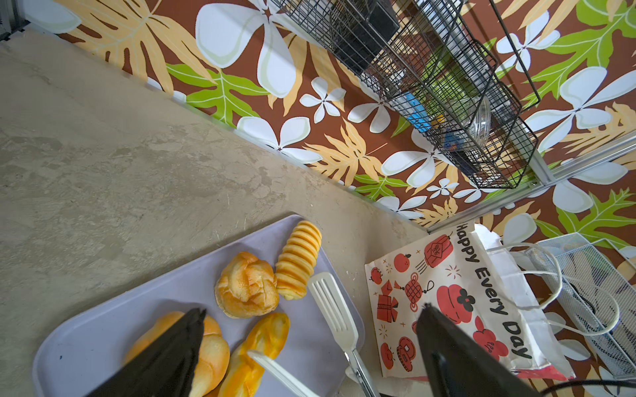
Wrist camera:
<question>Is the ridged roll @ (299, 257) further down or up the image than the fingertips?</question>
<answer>In the image, the ridged roll @ (299, 257) appears further up.</answer>
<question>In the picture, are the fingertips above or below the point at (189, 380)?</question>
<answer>The fingertips appear above the point at (189, 380) in the picture.</answer>
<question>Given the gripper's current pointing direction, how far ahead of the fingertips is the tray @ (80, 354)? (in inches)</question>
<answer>2.6 in in the pointing direction.</answer>
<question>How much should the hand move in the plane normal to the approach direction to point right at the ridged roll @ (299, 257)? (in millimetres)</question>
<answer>The gripper should go 29 mm left and 177 mm down.</answer>
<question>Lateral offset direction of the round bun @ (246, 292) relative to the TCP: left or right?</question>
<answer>Left, that's it.</answer>
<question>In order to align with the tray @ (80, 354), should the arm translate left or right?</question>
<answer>I'd say left.</answer>
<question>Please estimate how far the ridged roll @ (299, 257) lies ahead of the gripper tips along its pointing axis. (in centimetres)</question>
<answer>23.8 cm.</answer>
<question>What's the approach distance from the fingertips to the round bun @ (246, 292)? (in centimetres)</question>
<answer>It's 15.0 cm.</answer>
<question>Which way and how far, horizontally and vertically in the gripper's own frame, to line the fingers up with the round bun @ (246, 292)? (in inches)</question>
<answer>To line the gripper up with the round bun @ (246, 292) in its own frame, it should move 3.7 in left and 6.2 in down.</answer>
